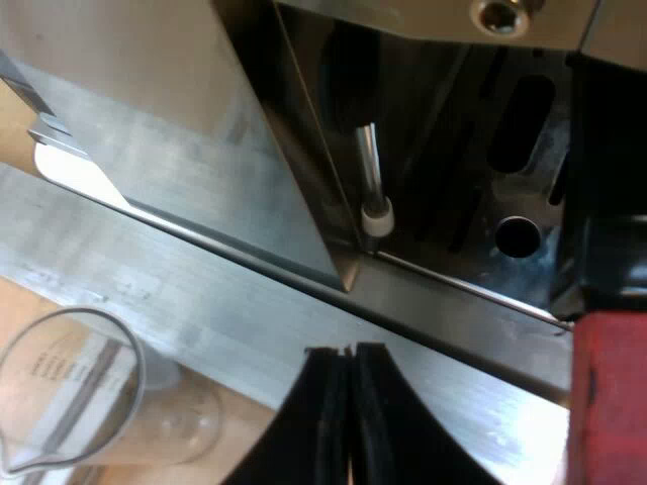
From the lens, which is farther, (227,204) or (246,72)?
(227,204)

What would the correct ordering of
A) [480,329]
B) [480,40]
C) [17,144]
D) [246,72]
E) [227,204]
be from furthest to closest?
[17,144]
[480,329]
[227,204]
[246,72]
[480,40]

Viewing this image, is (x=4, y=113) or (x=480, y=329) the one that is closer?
(x=480, y=329)

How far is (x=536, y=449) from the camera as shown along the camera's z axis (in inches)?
9.35

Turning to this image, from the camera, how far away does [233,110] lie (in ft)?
0.530

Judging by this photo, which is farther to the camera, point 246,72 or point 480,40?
point 246,72

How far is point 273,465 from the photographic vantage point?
0.077 metres

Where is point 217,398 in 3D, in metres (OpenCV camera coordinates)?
(-0.056, 0.070, 0.304)

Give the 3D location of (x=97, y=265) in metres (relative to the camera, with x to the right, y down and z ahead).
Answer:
(-0.109, 0.003, 0.288)

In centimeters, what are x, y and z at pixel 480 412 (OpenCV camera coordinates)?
(5.9, 6.2, 24.5)

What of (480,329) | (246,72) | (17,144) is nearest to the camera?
(246,72)

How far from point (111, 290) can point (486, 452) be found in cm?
17.7

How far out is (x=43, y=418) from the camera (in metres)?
0.214

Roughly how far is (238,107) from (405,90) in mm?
98

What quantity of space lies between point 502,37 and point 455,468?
0.064 metres

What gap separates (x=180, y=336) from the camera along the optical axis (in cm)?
27.1

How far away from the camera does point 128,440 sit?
0.214m

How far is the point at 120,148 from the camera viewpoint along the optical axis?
231 millimetres

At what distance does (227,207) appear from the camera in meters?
0.236

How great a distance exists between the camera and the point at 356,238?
0.253m

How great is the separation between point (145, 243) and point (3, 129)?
0.406 ft

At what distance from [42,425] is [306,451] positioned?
16.6 centimetres

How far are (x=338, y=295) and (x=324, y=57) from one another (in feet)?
0.471
